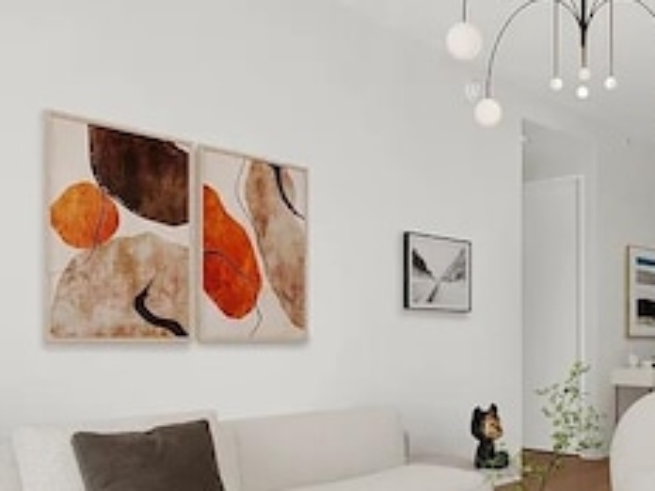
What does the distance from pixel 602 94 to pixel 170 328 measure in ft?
12.6

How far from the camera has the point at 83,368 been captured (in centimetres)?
349

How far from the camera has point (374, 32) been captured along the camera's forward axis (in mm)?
4769

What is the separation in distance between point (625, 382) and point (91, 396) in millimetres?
4381

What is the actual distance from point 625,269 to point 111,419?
4.66 metres

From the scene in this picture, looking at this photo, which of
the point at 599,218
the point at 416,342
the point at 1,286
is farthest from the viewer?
the point at 599,218

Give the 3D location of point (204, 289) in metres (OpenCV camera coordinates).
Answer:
(-0.54, 0.23, 3.85)

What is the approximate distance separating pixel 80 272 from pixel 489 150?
118 inches

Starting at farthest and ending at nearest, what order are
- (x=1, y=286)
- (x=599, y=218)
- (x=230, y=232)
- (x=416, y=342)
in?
1. (x=599, y=218)
2. (x=416, y=342)
3. (x=230, y=232)
4. (x=1, y=286)

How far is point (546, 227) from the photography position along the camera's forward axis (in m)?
6.61

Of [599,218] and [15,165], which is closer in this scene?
[15,165]

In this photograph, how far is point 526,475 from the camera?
2647 mm

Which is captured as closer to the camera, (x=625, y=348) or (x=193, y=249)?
(x=193, y=249)

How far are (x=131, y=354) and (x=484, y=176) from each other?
2776 mm

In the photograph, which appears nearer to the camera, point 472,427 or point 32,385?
point 32,385

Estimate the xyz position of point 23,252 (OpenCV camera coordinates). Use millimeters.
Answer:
(-1148, 52, 3375)

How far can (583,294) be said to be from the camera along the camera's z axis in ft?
20.2

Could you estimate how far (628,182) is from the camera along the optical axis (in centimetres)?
664

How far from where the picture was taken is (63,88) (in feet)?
11.7

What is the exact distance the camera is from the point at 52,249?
3.44 m

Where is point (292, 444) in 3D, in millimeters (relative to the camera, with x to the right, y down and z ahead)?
(-144, 967, 3707)

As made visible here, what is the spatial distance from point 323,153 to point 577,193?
9.49 feet

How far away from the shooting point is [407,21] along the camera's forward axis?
4.72m
